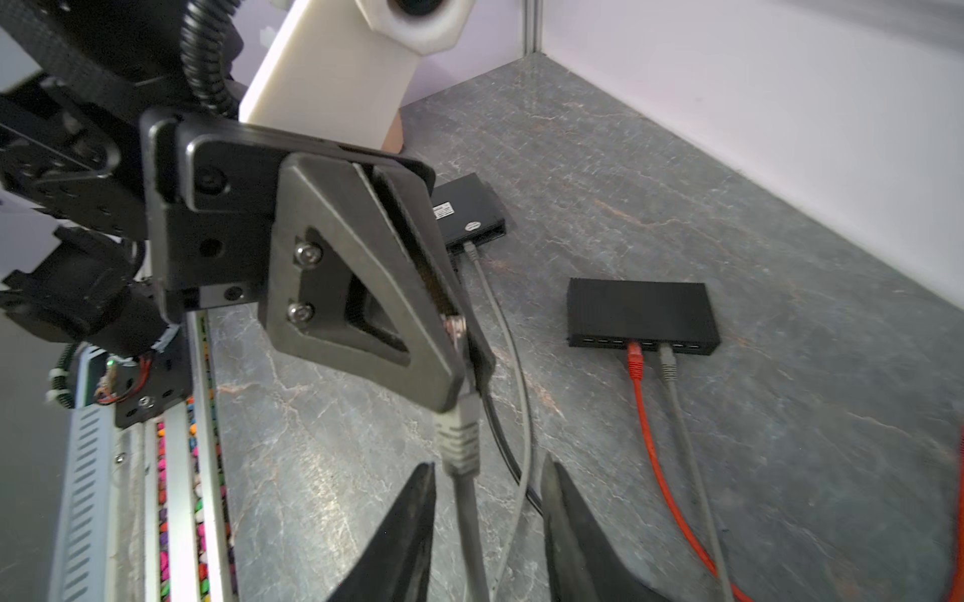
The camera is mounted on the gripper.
Input: A horizontal line sweeps up the photo from the bottom edge. Which of the grey plug at x=458, y=433 or the black switch at x=639, y=312 does it touch first?
Output: the grey plug
Input: Which of the grey plug at x=458, y=433 or the black switch at x=639, y=312 leaves more empty space between itself and the top of the image?
Output: the grey plug
Input: Which image direction, right or left, takes a centred tool toward the black switch at x=639, y=312?
Output: right
Input: From the camera's view, can you rule out the black switch at x=639, y=312 being to the right of the grey plug at x=458, y=433?
Output: no
Input: Which would a lidar pulse from the camera bounce back from sooner: the black switch at x=639, y=312 or the grey plug at x=458, y=433?
Output: the grey plug
